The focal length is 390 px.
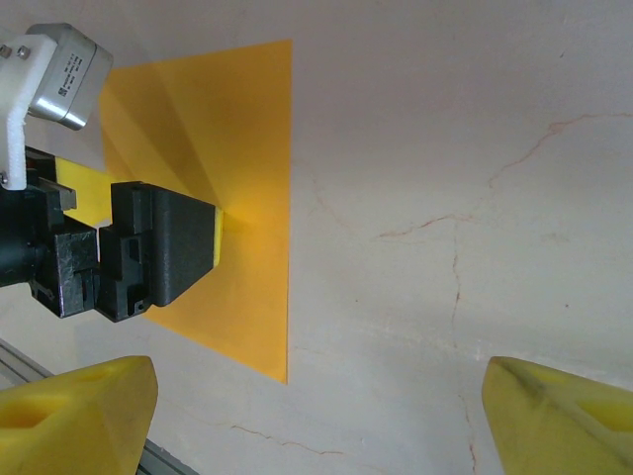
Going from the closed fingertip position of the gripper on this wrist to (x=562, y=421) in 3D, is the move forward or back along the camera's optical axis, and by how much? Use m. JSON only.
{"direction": "back", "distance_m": 0.029}

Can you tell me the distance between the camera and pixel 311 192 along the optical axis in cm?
20.4

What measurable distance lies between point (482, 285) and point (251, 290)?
13.6 centimetres

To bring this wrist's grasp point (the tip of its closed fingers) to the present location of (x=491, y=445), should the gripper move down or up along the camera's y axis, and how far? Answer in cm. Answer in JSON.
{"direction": "down", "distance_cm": 5.9}

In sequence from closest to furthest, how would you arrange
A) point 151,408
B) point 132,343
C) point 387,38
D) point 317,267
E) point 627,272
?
point 151,408
point 627,272
point 387,38
point 317,267
point 132,343

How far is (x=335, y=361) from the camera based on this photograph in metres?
0.214

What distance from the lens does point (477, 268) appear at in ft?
0.530

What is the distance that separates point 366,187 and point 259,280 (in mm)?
92

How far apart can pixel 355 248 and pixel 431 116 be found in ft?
0.232

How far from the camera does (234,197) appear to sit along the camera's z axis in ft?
0.775

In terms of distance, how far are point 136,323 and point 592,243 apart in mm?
328

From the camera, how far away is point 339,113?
0.186 metres

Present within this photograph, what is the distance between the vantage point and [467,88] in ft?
0.498

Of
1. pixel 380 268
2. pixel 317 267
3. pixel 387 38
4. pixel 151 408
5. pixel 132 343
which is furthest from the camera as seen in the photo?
pixel 132 343

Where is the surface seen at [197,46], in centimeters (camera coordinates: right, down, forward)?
(-7.1, -11.5, 23.2)

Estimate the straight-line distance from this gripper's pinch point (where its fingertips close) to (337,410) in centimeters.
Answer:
14.1

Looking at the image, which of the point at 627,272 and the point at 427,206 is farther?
the point at 427,206

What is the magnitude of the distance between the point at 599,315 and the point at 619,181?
0.048m

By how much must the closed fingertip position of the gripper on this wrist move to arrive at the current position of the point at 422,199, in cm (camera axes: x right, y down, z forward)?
(4.6, -5.0, 7.6)

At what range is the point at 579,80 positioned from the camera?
13.1cm

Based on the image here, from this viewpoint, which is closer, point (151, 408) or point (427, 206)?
point (151, 408)

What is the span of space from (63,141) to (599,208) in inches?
15.83

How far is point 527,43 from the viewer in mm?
138

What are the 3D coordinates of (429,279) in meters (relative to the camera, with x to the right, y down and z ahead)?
(0.052, 0.019, 0.174)

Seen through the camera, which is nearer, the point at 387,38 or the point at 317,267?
the point at 387,38

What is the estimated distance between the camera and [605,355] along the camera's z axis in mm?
141

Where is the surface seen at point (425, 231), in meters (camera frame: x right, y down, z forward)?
(0.049, -0.003, 0.172)
